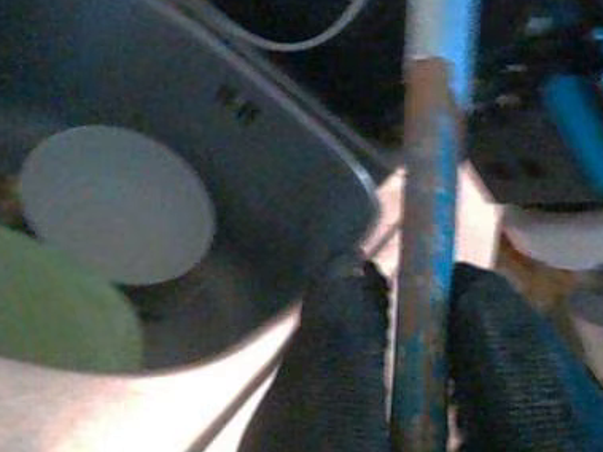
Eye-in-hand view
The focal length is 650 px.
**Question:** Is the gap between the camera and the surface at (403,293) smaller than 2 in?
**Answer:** nope

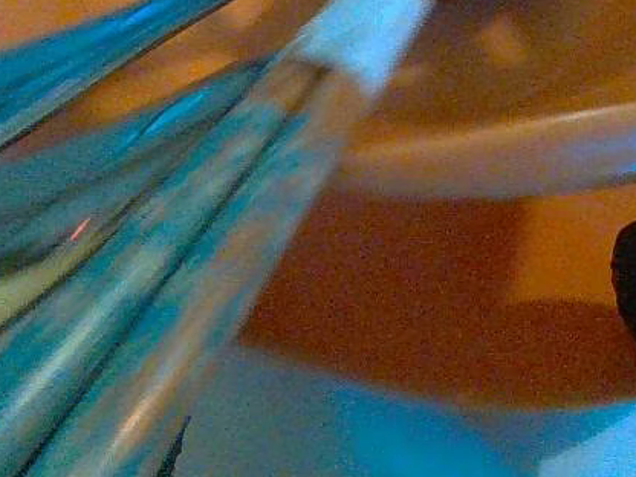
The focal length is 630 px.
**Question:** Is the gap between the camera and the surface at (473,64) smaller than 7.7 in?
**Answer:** yep

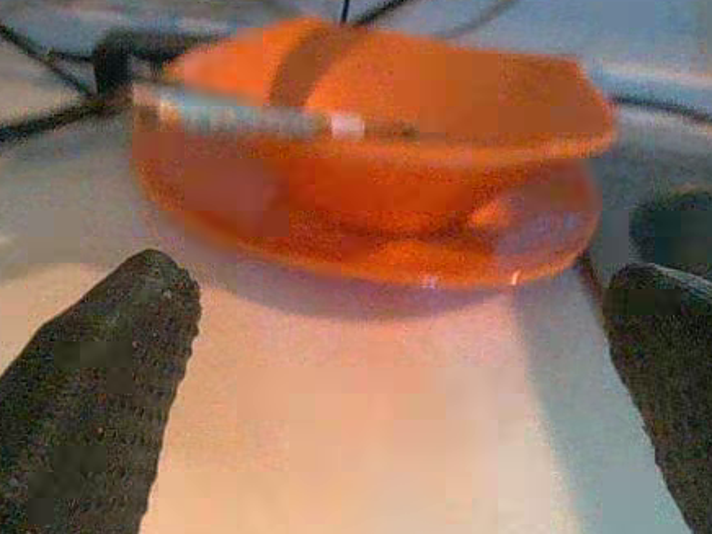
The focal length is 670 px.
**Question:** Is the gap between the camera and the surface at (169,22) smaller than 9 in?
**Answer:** nope

